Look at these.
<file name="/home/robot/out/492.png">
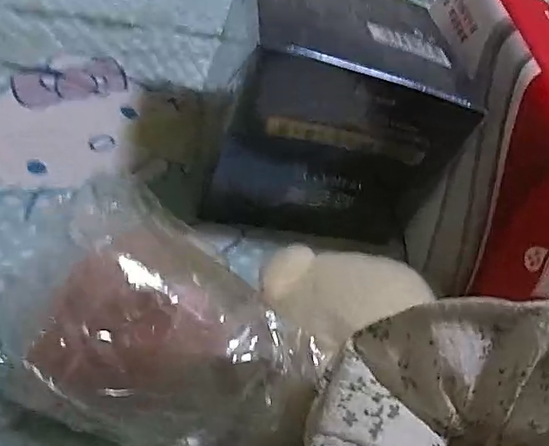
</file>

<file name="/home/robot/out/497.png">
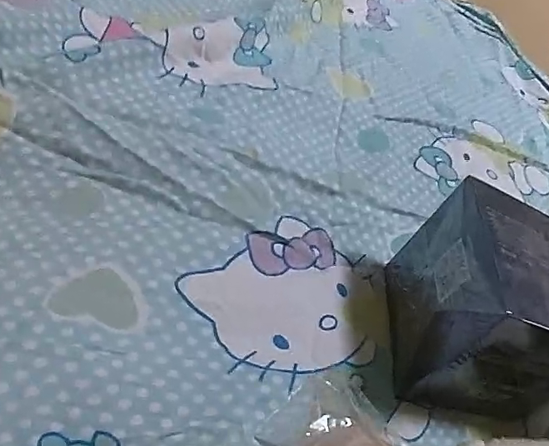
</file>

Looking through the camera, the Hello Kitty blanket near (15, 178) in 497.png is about 17.3cm away.
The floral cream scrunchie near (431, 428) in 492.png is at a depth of 9.9cm.
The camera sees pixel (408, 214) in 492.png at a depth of 18.4cm.
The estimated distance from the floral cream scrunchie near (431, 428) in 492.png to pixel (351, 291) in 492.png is 4.4cm.
